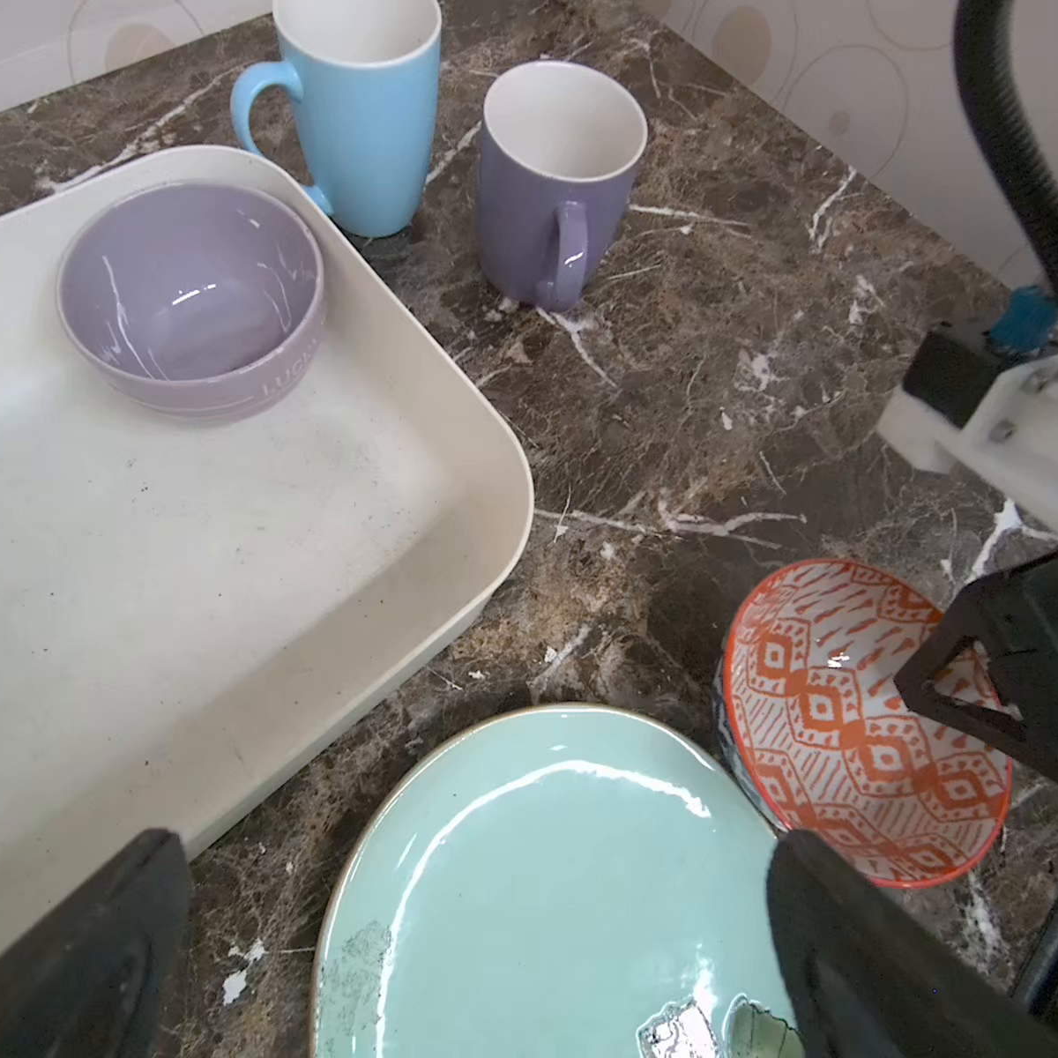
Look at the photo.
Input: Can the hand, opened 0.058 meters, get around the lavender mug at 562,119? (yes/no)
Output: No
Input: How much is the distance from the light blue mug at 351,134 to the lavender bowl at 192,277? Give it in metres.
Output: Straight line: 0.107 meters.
